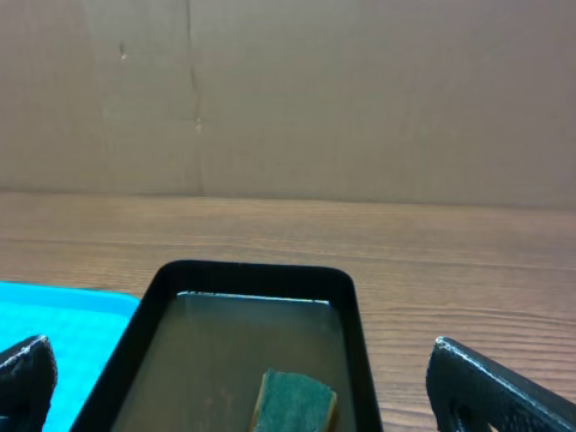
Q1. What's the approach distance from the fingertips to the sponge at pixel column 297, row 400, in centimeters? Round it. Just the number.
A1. 11

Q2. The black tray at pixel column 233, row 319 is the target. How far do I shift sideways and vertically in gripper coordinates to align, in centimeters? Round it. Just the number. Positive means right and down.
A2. -1, 17

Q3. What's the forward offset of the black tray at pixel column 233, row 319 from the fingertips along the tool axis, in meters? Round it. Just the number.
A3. 0.22

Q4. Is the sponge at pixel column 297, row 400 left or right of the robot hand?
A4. right

